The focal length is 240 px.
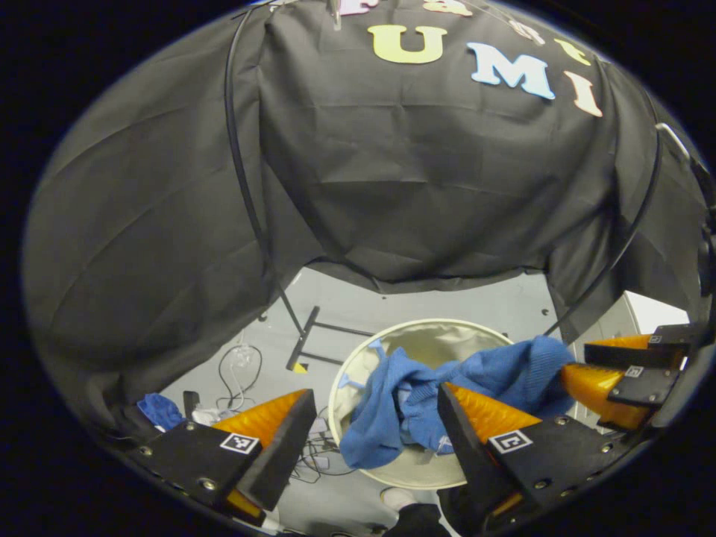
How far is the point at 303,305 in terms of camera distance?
46.00 inches

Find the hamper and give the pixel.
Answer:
(421, 328)

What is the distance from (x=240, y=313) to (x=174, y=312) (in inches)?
14.67

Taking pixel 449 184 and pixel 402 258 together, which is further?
pixel 402 258

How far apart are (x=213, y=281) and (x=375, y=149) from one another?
93.4 centimetres

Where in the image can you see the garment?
[413,399]

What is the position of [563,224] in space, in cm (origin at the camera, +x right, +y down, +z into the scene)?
(103.7, -25.9, 85.6)

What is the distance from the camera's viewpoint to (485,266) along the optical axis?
115.6 centimetres

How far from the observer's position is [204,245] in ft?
2.785

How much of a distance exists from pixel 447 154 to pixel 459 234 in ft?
1.395

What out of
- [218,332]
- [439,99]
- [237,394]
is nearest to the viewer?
[439,99]

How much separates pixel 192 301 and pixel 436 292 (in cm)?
117.2

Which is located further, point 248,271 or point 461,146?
point 248,271

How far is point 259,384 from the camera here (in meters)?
0.831

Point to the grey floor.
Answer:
(346, 298)

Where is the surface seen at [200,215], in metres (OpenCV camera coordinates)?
(-0.643, -0.243, 0.790)

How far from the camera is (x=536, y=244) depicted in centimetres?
98.8

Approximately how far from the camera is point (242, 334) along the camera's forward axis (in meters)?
1.043

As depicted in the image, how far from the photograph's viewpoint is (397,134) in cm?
76.7

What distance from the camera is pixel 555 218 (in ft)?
2.787
